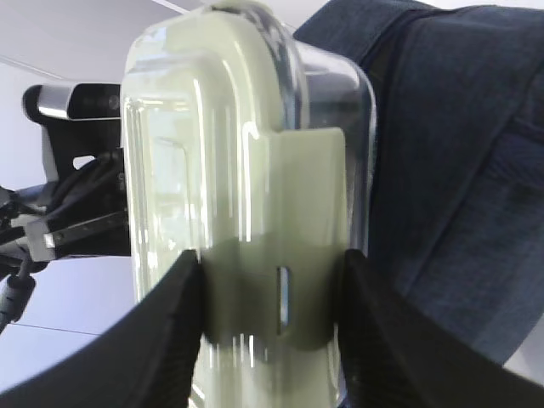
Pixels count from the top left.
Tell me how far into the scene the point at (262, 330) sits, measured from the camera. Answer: 10 centimetres
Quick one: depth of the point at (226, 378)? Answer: 11 centimetres
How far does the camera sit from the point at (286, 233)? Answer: 10 centimetres
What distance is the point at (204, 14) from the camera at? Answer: 11 centimetres
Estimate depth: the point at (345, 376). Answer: 11 centimetres
